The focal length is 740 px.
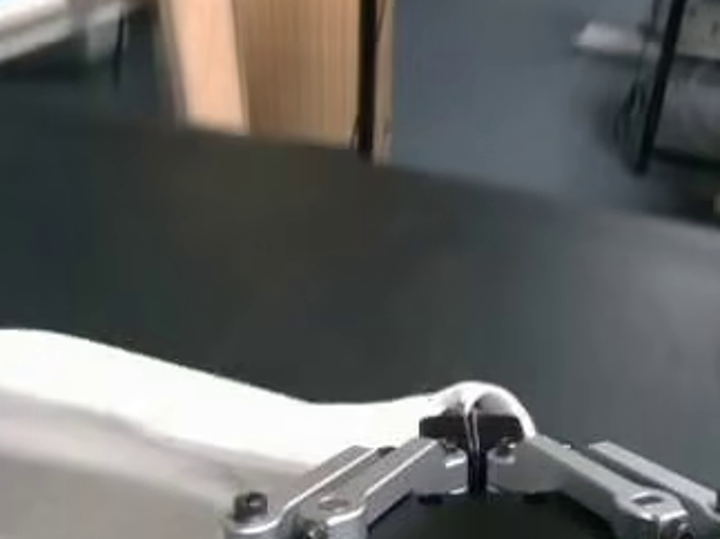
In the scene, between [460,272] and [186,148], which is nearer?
[460,272]

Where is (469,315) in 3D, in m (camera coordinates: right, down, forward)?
(0.063, 0.026, 0.419)

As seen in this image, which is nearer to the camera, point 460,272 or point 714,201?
point 460,272

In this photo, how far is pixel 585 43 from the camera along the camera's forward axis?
3.333 m

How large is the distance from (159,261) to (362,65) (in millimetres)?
1110

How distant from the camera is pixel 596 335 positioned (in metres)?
0.404

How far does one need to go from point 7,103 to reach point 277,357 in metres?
0.418

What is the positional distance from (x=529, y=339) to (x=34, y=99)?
0.497 metres

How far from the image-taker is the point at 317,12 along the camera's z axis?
6.389ft

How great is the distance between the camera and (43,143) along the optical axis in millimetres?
595

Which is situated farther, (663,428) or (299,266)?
(299,266)

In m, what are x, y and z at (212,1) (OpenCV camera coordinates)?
(-0.267, -0.493, 1.362)

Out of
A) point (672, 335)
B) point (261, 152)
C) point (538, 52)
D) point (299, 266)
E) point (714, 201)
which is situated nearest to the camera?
point (672, 335)

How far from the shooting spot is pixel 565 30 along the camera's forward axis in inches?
139.34

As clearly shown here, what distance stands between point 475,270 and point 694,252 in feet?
0.493

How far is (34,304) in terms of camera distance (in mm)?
432

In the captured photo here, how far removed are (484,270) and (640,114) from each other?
251.7 centimetres

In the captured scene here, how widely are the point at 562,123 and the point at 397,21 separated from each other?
4.154 feet

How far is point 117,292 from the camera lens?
1.445 feet

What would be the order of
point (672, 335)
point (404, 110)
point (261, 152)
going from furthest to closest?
point (404, 110)
point (261, 152)
point (672, 335)

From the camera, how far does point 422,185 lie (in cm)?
54.0

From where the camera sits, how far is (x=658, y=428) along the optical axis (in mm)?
347

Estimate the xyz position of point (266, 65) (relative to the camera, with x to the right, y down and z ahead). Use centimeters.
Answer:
(-25.8, -57.3, 207.8)
